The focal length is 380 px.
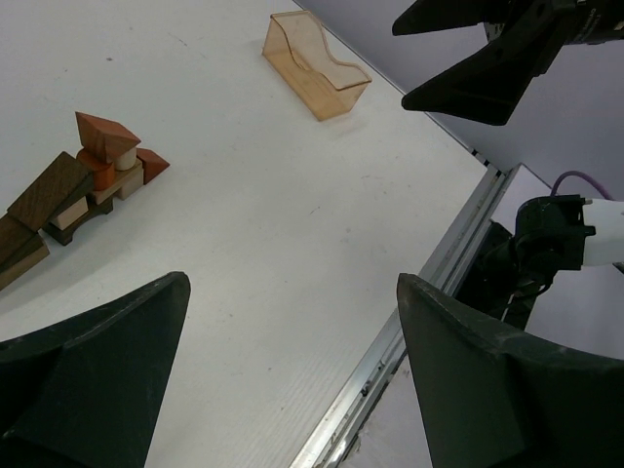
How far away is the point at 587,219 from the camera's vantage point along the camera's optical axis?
417 mm

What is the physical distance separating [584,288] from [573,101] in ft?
0.996

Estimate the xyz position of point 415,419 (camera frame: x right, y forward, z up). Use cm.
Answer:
(11.8, 40.3, -19.3)

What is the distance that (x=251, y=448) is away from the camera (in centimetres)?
33.8

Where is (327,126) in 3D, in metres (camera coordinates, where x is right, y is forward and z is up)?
(0.034, 0.577, 0.168)

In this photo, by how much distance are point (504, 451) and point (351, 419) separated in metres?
0.344

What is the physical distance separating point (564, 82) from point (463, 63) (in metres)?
0.469

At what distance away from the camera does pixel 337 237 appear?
48.5 centimetres

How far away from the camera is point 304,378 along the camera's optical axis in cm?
38.4

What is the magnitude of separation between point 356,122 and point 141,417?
566 mm

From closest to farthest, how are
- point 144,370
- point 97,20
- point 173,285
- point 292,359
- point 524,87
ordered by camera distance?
point 144,370 < point 173,285 < point 524,87 < point 292,359 < point 97,20

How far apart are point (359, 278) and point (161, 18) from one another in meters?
0.475

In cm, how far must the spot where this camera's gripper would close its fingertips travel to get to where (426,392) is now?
6.3

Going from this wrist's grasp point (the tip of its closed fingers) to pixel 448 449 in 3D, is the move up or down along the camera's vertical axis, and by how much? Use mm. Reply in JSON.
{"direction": "down", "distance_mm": 37}

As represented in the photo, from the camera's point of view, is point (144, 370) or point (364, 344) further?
point (364, 344)

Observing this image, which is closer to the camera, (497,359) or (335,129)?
(497,359)

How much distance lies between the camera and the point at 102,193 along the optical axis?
0.354 metres

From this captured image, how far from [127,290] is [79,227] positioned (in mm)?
80

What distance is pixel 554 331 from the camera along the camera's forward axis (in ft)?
1.811

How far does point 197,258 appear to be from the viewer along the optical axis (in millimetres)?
403

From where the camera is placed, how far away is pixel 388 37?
71.4 centimetres

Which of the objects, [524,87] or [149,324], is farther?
[524,87]

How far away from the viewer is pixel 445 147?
665 millimetres

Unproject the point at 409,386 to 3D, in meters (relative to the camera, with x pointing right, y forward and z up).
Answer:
(0.114, 0.418, -0.163)

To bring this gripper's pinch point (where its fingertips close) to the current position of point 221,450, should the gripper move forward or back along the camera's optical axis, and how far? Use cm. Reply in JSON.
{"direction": "forward", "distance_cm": 17.9}

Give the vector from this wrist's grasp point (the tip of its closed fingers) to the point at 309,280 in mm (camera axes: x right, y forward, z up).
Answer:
(11, 291, -32)

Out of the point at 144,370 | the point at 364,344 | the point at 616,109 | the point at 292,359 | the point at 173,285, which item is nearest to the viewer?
the point at 144,370
